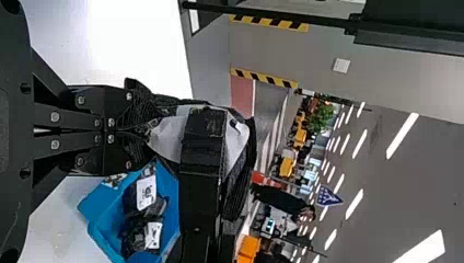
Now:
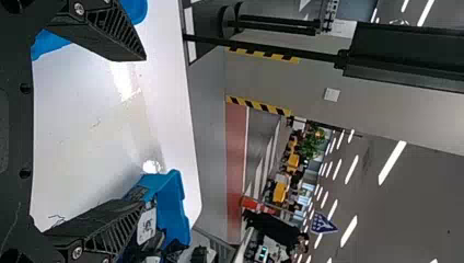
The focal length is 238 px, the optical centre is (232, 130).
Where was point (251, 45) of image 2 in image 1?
[257, 12]
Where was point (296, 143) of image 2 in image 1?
[303, 118]
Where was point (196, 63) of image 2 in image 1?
[199, 33]
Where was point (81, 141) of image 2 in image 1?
hidden
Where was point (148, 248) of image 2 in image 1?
[149, 214]
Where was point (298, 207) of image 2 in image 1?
[304, 181]
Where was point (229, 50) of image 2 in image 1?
[234, 20]
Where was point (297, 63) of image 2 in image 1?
[305, 30]
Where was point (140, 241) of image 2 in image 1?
[140, 207]
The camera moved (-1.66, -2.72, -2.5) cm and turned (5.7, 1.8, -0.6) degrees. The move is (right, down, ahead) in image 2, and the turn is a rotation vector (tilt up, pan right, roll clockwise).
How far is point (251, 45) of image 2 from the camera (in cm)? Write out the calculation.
Match in image 1: (257, 12)
Lens distortion: small
Corrected for the turn = (257, 12) rotated by (-5.7, -1.8, 0.6) degrees = (250, 41)
Shift in y = 41 - 45 = -4 px, too small to triangulate
Estimated depth: about 158.9 cm
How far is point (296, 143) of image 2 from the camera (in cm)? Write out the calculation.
Match in image 1: (303, 118)
Lens distortion: small
Corrected for the turn = (303, 118) rotated by (-5.7, -1.8, 0.6) degrees = (295, 142)
Shift in x = 295 - 296 = -1 px, too small to triangulate
Estimated depth: about 811.3 cm
